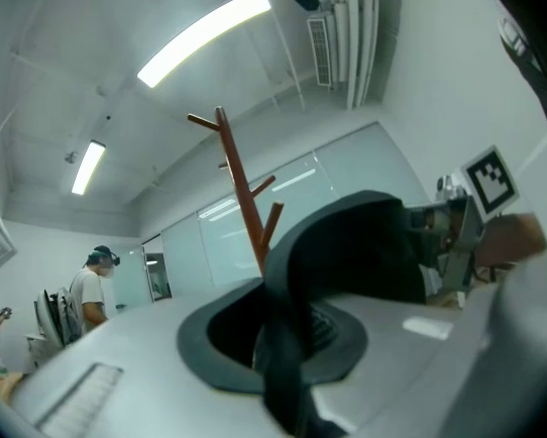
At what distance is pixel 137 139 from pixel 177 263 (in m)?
2.34

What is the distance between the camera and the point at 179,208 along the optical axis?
268.4 centimetres

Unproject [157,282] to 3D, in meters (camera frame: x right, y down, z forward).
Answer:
(-2.734, 1.569, 2.981)

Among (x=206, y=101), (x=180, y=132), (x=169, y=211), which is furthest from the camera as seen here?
(x=169, y=211)

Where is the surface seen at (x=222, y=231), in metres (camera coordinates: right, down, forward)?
(-0.814, 0.209, 2.361)

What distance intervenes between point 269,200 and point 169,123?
200.1cm

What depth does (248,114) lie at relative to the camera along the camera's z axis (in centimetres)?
238.9

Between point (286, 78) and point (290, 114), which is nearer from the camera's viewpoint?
point (286, 78)

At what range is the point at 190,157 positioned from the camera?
273.6cm

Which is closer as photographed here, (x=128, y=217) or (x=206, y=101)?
(x=206, y=101)

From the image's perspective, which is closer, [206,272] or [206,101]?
[206,101]

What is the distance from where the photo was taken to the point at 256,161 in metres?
2.32

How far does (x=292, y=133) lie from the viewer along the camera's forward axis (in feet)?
7.25

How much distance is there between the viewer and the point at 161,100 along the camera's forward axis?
1.40 metres

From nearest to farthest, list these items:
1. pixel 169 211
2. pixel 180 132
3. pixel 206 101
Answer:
pixel 206 101, pixel 180 132, pixel 169 211

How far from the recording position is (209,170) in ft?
8.42

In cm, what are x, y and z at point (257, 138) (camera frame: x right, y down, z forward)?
(-25.7, -136.4, 236.8)

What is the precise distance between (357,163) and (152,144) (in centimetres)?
328.8

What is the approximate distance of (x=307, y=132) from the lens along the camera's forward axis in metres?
2.14

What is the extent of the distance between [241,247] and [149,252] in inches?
108.98

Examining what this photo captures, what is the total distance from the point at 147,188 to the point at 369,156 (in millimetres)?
4615

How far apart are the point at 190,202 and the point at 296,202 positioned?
1950 millimetres

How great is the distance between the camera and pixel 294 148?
2177 millimetres
